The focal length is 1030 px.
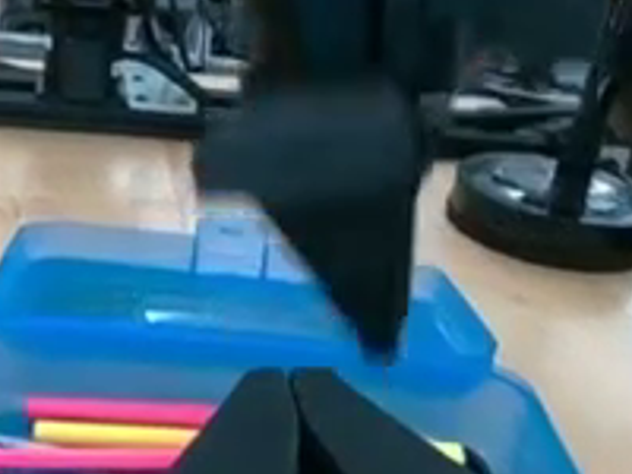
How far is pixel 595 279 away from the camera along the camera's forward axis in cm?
60.3

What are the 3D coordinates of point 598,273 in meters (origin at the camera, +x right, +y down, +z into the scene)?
(0.158, 0.021, 0.609)

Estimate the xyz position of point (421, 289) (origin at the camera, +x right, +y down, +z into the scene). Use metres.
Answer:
(0.050, 0.026, 0.516)

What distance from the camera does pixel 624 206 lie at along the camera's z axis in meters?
0.650

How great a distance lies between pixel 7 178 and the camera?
59.4 cm

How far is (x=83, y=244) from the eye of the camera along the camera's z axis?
0.486 m

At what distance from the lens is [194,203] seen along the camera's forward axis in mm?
606

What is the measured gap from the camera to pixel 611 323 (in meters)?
0.549

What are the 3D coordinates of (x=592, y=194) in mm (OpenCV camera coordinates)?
(167, -27, 659)

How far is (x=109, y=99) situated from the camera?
2.330ft

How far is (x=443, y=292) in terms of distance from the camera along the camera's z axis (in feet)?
1.658

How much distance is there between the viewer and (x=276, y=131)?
260 mm
